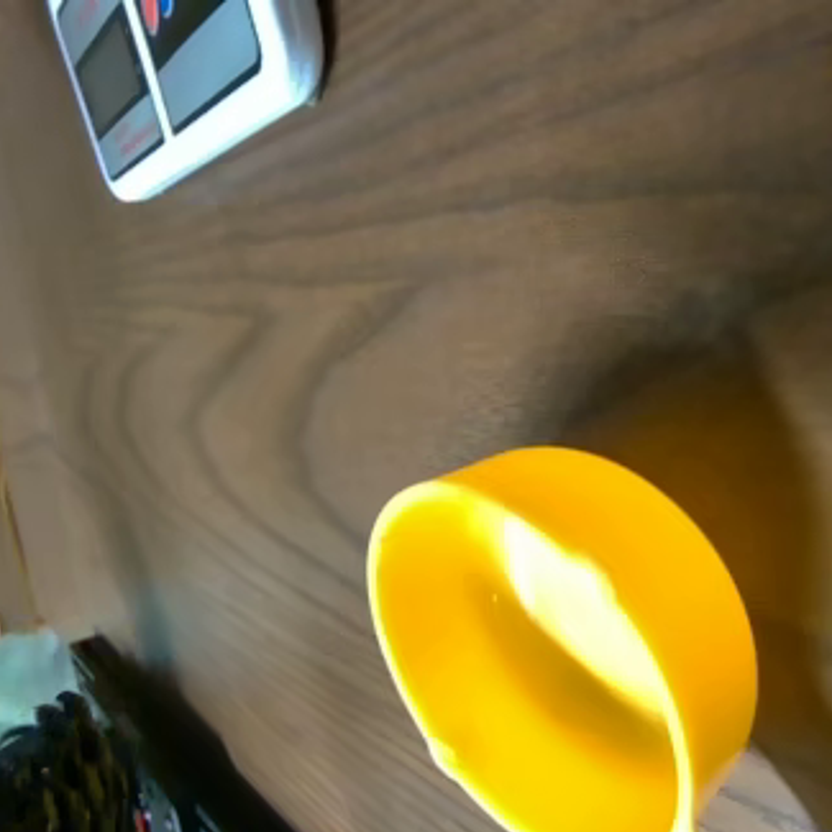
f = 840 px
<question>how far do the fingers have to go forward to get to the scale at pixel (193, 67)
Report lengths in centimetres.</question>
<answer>~15.7 centimetres</answer>
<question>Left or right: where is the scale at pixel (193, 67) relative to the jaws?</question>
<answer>left</answer>
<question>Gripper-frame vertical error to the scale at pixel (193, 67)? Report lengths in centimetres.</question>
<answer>up 7.4 centimetres</answer>
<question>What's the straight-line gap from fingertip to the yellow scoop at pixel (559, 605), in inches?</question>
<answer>~2.2 inches</answer>
